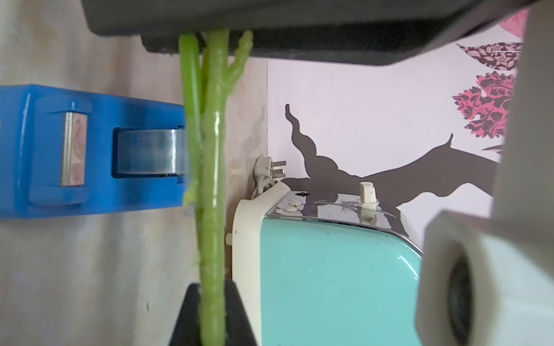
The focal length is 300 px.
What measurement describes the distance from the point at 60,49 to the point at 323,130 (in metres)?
0.435

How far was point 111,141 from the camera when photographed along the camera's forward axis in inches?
5.09

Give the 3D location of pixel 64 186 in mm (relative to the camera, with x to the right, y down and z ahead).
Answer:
(-77, 5, 99)

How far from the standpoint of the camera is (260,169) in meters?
0.424

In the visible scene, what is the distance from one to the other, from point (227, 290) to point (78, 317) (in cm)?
11.6

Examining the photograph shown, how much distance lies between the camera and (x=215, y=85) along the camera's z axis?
6.8 centimetres

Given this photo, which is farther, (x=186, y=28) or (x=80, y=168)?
(x=80, y=168)

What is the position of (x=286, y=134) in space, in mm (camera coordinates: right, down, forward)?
(13, -65, 537)

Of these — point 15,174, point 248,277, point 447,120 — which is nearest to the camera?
point 15,174

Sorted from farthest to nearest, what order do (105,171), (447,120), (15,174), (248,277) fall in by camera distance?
(447,120) > (248,277) > (105,171) > (15,174)

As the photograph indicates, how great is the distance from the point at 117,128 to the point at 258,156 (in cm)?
32.1

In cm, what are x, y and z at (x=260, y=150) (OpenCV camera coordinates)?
(-2.7, -3.3, 46.2)

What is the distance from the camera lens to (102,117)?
126 millimetres

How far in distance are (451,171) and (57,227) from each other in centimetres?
49.5

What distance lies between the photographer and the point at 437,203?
49.4cm

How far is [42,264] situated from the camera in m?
0.131

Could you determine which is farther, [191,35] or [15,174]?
[15,174]

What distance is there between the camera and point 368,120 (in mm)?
514

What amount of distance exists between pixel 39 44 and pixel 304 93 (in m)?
0.448

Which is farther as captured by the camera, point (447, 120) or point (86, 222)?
point (447, 120)

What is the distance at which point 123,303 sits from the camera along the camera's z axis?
0.611 feet

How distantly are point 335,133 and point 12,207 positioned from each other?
0.471 m

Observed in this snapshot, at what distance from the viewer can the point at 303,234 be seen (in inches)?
12.28
